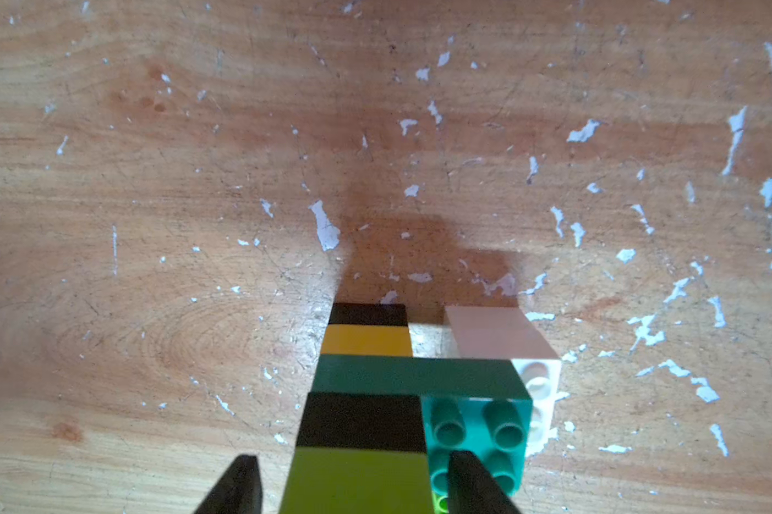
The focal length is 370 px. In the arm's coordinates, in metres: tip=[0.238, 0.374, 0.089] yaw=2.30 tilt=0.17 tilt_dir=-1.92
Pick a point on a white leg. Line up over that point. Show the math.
White leg: pixel (500, 333)
Where the gripper would land: (356, 473)
Gap right in the image ≈ 0.050 m
Gap up in the image ≈ 0.011 m
Image right, in the arm's axes = (cos(yaw), sin(yaw)) = (cos(2.30), sin(2.30)) = (-0.666, 0.746)
Image up, in the arm's axes = (-sin(yaw), cos(yaw)) = (-0.746, -0.666)
Move = gap right × image right + gap up × image up = 0.050 × (-0.666, 0.746) + 0.011 × (-0.746, -0.666) = (-0.042, 0.030) m
Goal = tip + move = (0.238, 0.374) + (-0.042, 0.030) = (0.196, 0.404) m
Length of the move = √((-0.042)² + 0.030²) = 0.052 m
Lined up already (within 0.02 m)? 0.052 ≥ 0.02, so no
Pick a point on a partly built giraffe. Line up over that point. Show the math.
Partly built giraffe: pixel (363, 426)
Where the gripper would land: (356, 473)
Gap right in the image ≈ 0.002 m
Gap up in the image ≈ 0.011 m
Image right, in the arm's axes = (cos(yaw), sin(yaw)) = (cos(2.30), sin(2.30)) = (-0.666, 0.746)
Image up, in the arm's axes = (-sin(yaw), cos(yaw)) = (-0.746, -0.666)
Move = gap right × image right + gap up × image up = 0.002 × (-0.666, 0.746) + 0.011 × (-0.746, -0.666) = (-0.010, -0.006) m
Goal = tip + move = (0.238, 0.374) + (-0.010, -0.006) = (0.228, 0.368) m
Length of the move = √((-0.010)² + (-0.006)²) = 0.012 m
Lined up already (within 0.02 m)? 0.012 < 0.02, so yes
